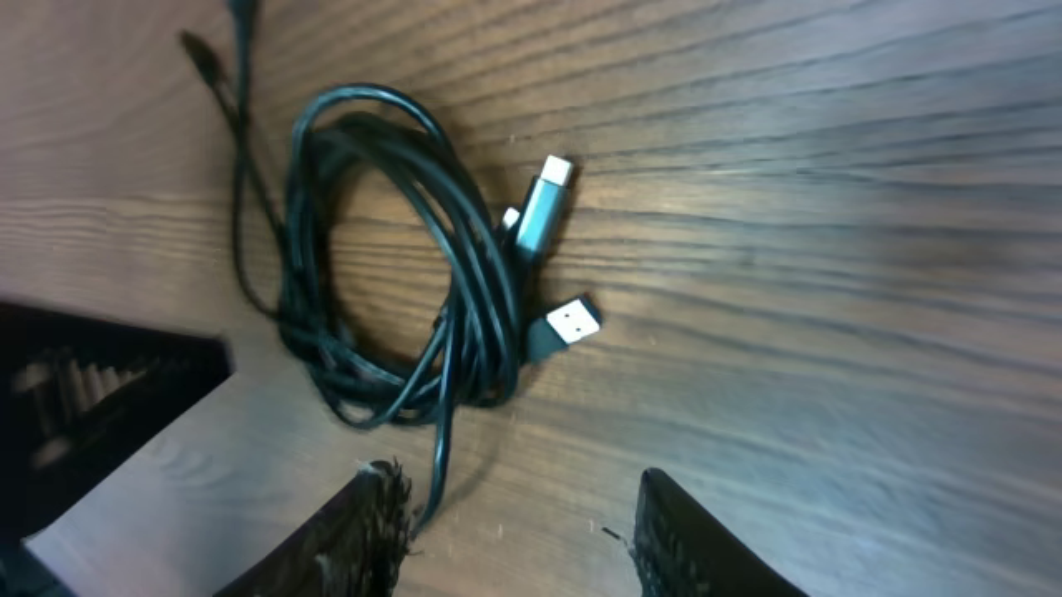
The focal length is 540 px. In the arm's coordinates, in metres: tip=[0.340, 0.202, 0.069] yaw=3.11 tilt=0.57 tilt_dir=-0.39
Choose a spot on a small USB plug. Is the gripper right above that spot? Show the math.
Small USB plug: at (569, 322)
Going straight down, the gripper lands at: (660, 363)
Gap right in the picture ≈ -0.027 m
Gap up in the picture ≈ 0.009 m
Picture right, in the arm's axes = (cos(yaw), sin(yaw)) = (cos(3.11), sin(3.11)) = (-1.000, 0.032)
Picture up, in the arm's axes = (-sin(yaw), cos(yaw)) = (-0.032, -1.000)
Move = gap right · picture right + gap up · picture up = -0.027 · (-1.000, 0.032) + 0.009 · (-0.032, -1.000) = (0.027, -0.010) m
Target = tip + move = (0.340, 0.202) + (0.027, -0.010) = (0.367, 0.192) m
Distance to move = √(0.027² + (-0.010)²) = 0.029 m
Lined up (within 0.02 m)? 0.029 ≥ 0.02, so no
